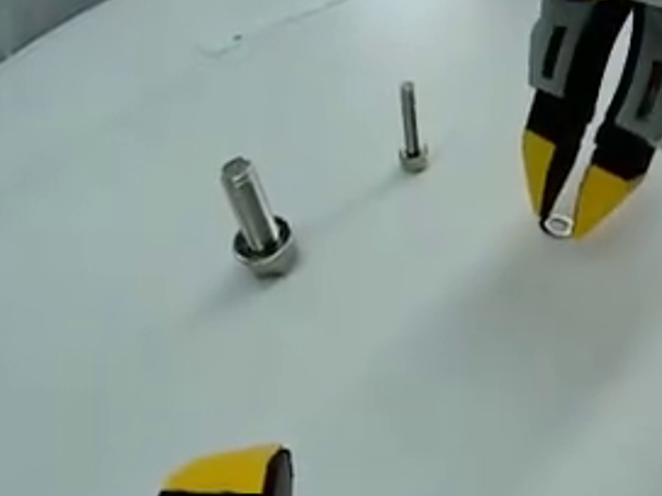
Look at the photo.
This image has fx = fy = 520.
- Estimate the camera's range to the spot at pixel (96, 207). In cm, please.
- 38.5 centimeters
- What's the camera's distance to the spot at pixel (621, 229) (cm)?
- 25.9 centimeters
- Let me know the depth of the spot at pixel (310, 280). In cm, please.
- 28.4 centimeters
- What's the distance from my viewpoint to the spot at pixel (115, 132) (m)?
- 0.465 meters
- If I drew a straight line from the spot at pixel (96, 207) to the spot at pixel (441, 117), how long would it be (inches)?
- 11.1 inches
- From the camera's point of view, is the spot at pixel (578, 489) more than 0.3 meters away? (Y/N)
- N
